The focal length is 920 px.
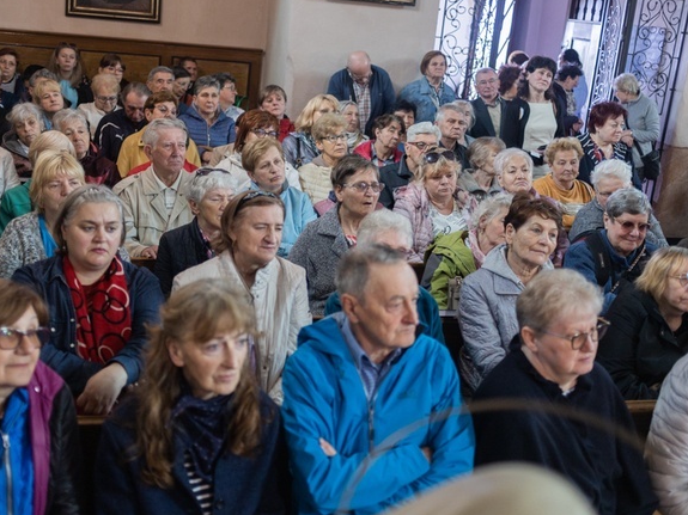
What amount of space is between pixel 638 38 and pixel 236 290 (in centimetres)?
876

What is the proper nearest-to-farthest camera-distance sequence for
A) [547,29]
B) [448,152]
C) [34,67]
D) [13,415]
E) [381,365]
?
[13,415] → [381,365] → [448,152] → [34,67] → [547,29]

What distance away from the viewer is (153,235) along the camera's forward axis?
16.5ft

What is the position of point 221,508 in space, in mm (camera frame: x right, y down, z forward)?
(-315, 649, 2371)

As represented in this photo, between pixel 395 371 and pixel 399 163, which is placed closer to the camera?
pixel 395 371

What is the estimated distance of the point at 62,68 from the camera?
9437 mm

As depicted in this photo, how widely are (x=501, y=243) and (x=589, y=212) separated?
4.41 feet

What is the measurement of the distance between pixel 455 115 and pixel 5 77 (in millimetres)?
4749

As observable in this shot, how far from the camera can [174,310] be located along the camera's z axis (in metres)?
2.37

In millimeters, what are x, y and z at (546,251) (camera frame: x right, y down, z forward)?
(839, -25, 3830)

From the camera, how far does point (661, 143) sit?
403 inches

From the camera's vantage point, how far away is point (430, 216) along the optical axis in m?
5.43

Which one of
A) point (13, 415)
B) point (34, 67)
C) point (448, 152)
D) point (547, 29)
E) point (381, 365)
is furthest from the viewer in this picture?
point (547, 29)

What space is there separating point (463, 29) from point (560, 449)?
34.0ft

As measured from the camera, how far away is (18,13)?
10.4m

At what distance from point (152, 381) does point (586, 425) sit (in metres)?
1.28

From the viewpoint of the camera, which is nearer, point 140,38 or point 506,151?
point 506,151

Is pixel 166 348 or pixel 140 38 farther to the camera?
pixel 140 38

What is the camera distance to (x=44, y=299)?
3.08 metres

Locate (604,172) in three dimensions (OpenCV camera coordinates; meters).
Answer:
(1.57, -0.51, 5.55)

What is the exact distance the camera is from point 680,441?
285cm

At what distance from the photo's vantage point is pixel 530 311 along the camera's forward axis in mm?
2783

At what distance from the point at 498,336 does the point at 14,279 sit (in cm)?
185
